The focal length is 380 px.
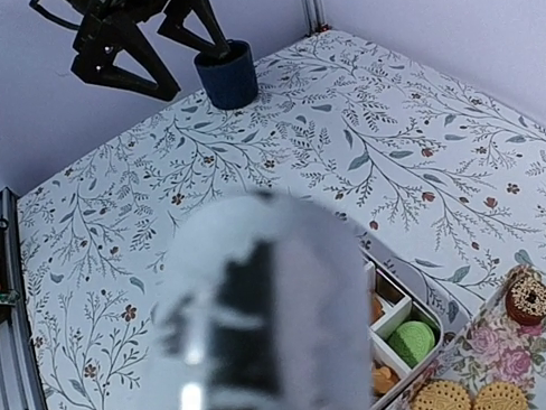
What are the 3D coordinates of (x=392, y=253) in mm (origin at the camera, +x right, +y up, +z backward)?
(119, -48, -367)

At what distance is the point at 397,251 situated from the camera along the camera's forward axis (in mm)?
367

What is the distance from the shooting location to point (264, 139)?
0.526 meters

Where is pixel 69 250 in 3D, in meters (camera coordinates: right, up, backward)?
(-0.272, -0.060, -0.460)

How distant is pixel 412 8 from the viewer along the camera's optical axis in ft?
1.823

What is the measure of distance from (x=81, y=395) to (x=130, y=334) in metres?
0.086

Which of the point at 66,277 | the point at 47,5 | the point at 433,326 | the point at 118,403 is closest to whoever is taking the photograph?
the point at 433,326

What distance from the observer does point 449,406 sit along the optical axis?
24.7 cm

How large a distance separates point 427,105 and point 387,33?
218mm

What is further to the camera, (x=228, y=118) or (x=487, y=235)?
(x=228, y=118)

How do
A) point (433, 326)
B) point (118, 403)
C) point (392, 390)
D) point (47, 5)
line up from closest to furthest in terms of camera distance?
point (392, 390), point (433, 326), point (118, 403), point (47, 5)

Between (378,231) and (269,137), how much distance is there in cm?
21.8

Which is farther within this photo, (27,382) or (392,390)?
(27,382)

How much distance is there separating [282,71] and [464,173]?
1.222ft

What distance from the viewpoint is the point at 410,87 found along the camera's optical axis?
54.7 cm

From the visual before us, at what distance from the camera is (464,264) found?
340 millimetres

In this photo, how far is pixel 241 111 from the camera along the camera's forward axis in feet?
1.921

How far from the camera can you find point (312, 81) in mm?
605

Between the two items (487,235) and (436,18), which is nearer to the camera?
(487,235)

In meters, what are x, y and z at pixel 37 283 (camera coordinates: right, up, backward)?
(-0.310, -0.103, -0.430)

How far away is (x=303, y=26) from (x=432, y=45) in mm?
325

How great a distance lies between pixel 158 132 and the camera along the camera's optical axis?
596mm

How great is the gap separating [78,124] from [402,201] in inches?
22.47
